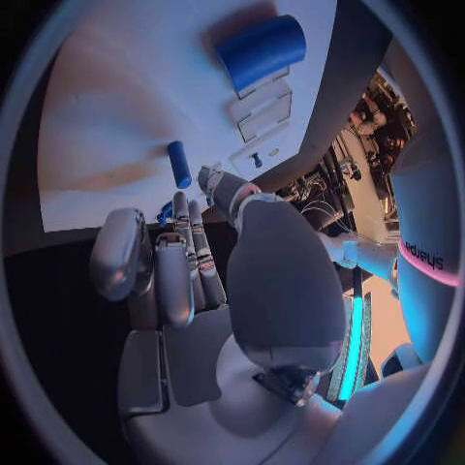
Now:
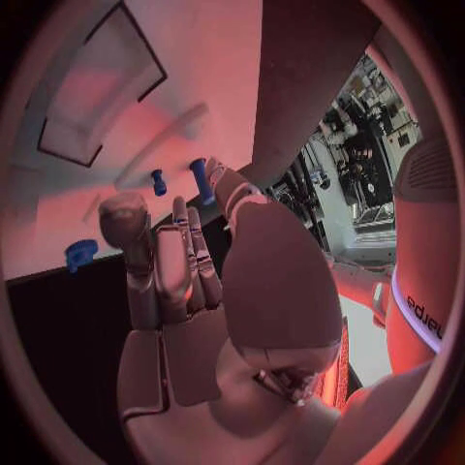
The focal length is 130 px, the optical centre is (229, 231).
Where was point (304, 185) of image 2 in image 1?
[335, 175]
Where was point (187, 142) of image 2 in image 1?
[272, 142]
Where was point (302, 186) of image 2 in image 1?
[333, 176]
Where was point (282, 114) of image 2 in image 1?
[319, 125]
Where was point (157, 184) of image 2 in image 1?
[256, 163]
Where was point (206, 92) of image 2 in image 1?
[288, 120]
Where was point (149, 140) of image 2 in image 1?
[260, 139]
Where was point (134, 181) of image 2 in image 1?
[240, 160]
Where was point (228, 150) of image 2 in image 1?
[287, 147]
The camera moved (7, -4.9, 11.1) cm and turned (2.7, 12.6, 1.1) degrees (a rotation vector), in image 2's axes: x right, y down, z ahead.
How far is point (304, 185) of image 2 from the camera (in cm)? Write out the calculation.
Match in image 1: (335, 175)
Lens distortion: too large to triangulate
Depth ≈ 51.2 cm
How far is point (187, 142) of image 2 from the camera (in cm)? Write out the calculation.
Match in image 1: (272, 142)
Lens distortion: too large to triangulate
Depth ≈ 11.5 cm
